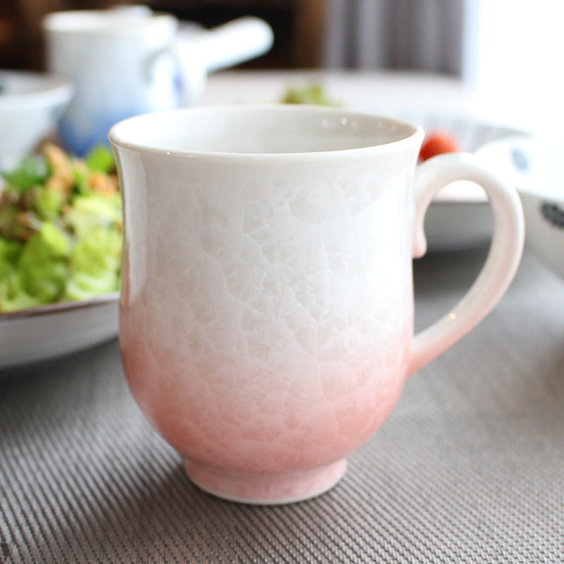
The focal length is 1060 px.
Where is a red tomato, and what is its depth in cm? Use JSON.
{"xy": [438, 144], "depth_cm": 53.0}
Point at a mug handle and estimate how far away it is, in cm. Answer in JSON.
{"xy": [495, 259], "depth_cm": 30.6}
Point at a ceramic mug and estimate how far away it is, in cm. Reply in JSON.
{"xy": [281, 285], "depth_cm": 27.4}
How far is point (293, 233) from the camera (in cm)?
27.2
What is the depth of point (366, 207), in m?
0.278
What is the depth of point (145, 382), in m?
0.295
